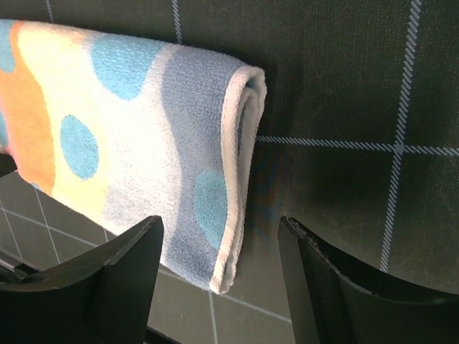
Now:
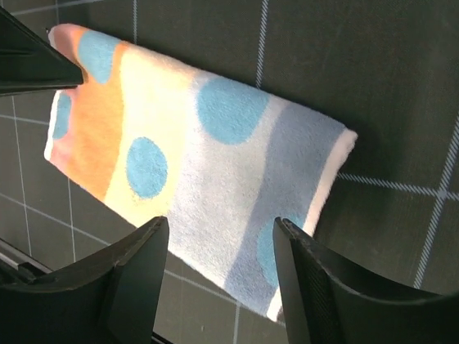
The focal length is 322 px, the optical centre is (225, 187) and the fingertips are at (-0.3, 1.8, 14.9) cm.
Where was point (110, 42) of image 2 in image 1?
[7, 22]
